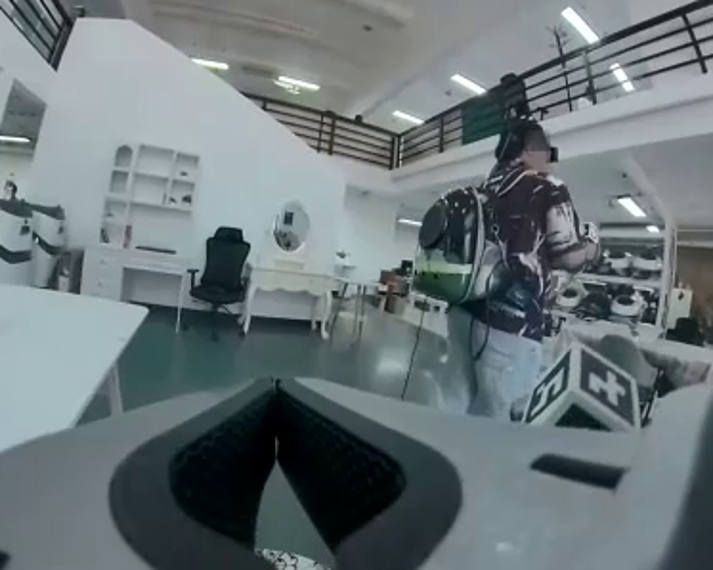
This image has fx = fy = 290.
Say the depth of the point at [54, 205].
About 1.82 m
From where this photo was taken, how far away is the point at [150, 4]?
About 3.06 m
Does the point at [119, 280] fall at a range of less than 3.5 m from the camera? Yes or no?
Yes
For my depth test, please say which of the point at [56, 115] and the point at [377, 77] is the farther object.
The point at [377, 77]
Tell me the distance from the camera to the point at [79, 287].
About 1.90 m
